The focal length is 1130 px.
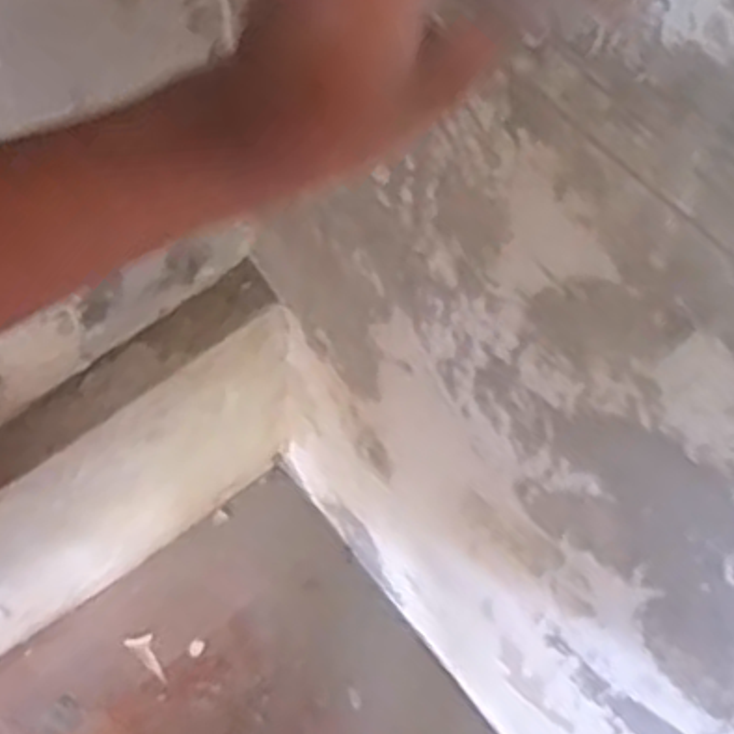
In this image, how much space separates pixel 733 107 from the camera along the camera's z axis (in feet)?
1.134

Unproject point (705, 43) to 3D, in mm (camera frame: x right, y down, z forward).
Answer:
(99, -95, 340)

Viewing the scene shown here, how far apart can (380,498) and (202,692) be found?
28.2 centimetres

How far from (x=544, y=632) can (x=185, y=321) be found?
1.094 ft

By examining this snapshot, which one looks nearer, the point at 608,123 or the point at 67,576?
the point at 608,123

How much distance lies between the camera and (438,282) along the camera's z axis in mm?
586

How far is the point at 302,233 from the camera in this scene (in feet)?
2.251

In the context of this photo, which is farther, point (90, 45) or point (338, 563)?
point (338, 563)

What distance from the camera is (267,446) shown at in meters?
1.047

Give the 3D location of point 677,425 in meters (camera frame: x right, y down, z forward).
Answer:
(0.129, 0.025, 0.470)

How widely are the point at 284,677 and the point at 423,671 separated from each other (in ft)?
0.429

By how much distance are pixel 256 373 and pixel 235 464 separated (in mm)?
174

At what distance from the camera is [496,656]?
87.9cm

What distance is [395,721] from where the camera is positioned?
1.020 meters

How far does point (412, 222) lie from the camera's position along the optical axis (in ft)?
1.880

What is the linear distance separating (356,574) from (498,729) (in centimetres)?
19.7

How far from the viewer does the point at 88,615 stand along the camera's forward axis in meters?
1.054

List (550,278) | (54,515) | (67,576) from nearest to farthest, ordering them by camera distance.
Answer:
(550,278) → (54,515) → (67,576)

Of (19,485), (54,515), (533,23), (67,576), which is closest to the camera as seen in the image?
(533,23)

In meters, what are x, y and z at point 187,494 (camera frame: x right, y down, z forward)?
(-0.165, 0.117, 1.025)

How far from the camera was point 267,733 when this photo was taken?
3.323 feet

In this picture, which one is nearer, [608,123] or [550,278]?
[608,123]

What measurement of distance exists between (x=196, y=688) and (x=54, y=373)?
40.3 centimetres
